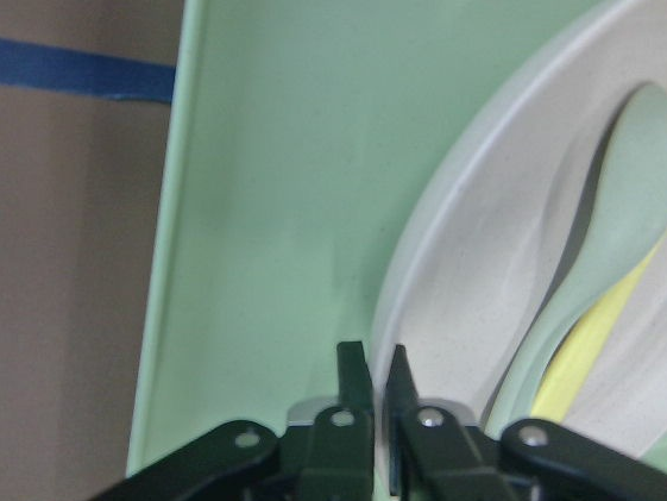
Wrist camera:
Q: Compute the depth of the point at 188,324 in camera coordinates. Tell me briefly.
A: That's 17.8 centimetres.
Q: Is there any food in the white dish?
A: No, none is visible.
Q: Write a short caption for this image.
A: A robot gripper straddles the rim of a white dish holding utensils in a green tray.
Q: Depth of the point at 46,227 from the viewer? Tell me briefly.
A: It's 14.9 centimetres away.
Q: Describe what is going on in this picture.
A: A black two-fingered gripper is at the rim of a white dish, with one finger on each side of the edge. The dish holds a pale green spoon and a yellow utensil, and it sits in a light green tray. The tray rests on a brownish surface with a strip of blue tape on it.
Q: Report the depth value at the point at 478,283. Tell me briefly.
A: Looks like 18.3 centimetres.
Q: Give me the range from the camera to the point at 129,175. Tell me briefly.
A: Approximately 15.4 centimetres.
